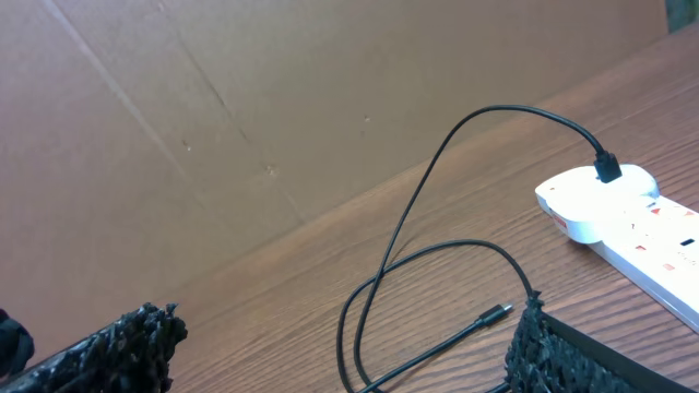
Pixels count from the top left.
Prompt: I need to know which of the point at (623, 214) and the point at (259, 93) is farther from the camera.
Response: The point at (259, 93)

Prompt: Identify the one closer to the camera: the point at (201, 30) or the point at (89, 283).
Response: The point at (201, 30)

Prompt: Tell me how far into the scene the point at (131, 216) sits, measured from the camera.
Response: Roughly 670 mm

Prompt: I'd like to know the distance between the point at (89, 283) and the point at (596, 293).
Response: Roughly 867 mm

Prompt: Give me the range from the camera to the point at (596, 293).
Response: Roughly 266 mm

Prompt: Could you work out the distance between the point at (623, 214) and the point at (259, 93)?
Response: Roughly 507 mm

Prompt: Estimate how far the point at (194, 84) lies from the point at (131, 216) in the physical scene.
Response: Roughly 290 mm

